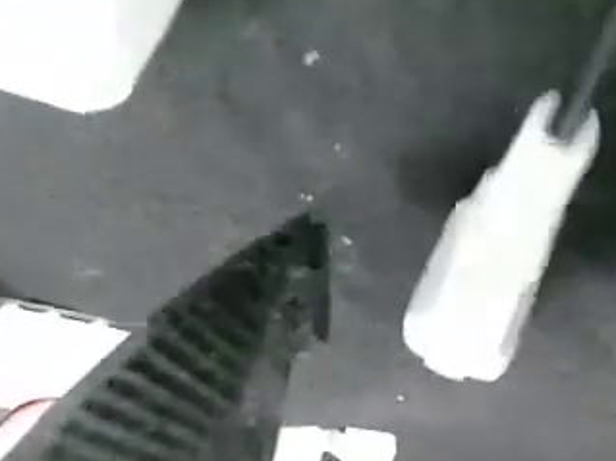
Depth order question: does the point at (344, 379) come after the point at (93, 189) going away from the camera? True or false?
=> True
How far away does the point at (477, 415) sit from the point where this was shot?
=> Roughly 202 mm
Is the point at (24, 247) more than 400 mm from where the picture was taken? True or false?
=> False
